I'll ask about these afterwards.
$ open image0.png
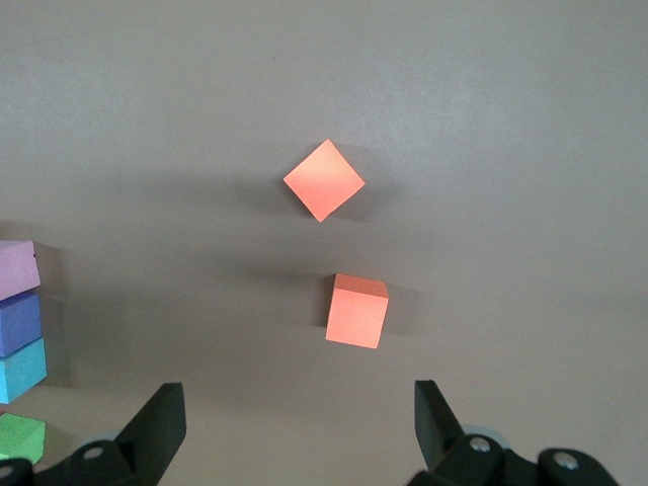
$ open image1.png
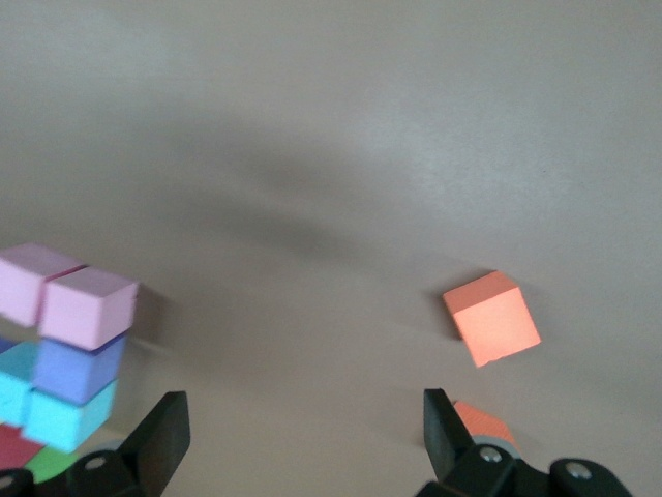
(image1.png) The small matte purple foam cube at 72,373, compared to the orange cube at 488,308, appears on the left side in the image.
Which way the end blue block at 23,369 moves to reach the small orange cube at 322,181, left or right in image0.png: right.
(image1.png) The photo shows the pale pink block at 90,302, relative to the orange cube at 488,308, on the left.
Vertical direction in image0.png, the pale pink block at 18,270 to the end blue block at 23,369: down.
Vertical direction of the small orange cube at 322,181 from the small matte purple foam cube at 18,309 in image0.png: up
